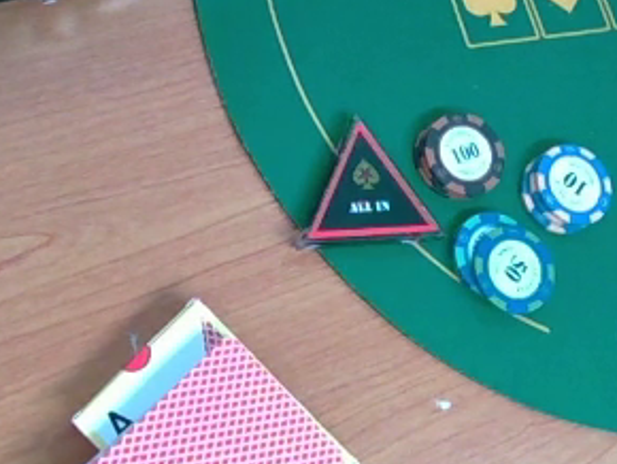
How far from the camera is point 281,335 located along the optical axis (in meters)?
0.353

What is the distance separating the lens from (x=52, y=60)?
35.4 cm

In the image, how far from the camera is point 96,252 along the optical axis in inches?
13.39

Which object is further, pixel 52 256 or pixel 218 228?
pixel 218 228

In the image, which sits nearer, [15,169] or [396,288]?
[15,169]

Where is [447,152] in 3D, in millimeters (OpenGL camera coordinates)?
(64, 37, -383)

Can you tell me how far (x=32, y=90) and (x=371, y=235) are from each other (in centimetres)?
15.8

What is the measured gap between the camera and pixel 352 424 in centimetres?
35.2

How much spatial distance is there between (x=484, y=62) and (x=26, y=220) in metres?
0.230

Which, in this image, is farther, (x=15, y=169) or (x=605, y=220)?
(x=605, y=220)

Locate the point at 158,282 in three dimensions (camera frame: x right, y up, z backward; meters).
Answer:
(-0.062, -0.020, -0.344)

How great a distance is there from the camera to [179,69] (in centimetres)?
36.9

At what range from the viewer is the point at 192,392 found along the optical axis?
304 millimetres

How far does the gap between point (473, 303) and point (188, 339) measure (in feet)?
0.436

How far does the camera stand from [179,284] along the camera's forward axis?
34.6cm

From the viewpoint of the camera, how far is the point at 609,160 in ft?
1.372

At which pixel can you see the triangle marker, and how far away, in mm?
[367, 188], 366 mm

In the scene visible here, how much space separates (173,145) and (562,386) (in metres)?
0.204
